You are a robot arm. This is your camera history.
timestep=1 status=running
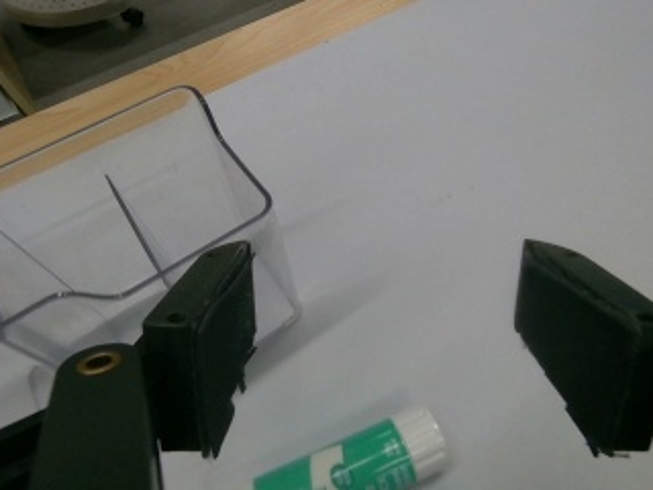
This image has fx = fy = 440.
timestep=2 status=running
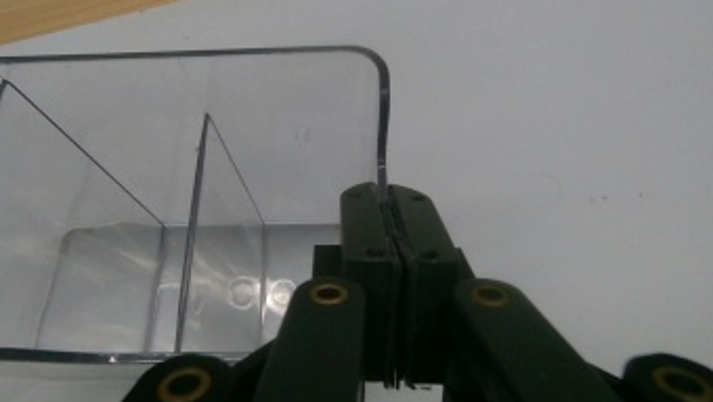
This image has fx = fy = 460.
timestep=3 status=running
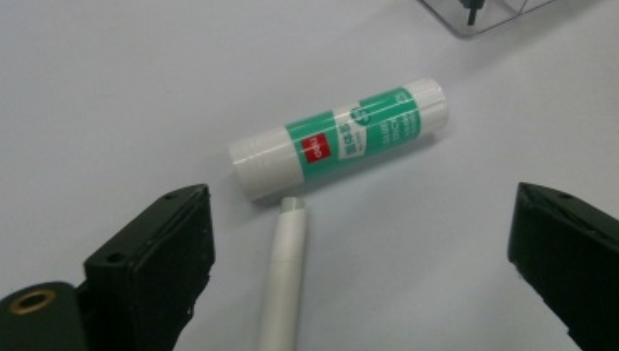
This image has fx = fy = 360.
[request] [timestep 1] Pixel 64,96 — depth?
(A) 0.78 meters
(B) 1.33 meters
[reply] (B)
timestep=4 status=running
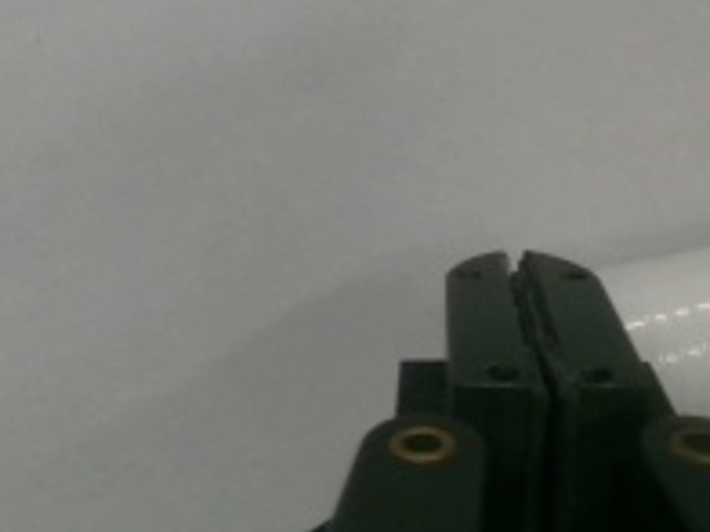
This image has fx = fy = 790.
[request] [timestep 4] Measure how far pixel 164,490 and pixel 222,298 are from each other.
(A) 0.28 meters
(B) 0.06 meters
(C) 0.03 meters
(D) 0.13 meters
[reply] (C)
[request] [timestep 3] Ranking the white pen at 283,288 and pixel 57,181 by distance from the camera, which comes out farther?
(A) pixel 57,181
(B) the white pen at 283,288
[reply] (A)
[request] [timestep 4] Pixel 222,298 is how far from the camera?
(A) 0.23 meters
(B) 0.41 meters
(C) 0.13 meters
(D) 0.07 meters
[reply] (C)
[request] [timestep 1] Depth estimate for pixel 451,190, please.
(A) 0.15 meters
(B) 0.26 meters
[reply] (B)
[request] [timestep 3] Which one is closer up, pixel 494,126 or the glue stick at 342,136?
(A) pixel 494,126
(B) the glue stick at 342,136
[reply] (B)
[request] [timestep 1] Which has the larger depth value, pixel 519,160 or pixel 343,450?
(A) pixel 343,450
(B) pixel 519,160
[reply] (B)
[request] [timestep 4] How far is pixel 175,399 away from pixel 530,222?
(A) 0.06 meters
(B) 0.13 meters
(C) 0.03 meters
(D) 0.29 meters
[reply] (A)
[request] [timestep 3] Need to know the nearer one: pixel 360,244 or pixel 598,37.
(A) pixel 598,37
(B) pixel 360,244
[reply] (B)
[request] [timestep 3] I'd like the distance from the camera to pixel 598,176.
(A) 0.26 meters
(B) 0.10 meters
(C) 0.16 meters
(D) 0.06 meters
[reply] (C)
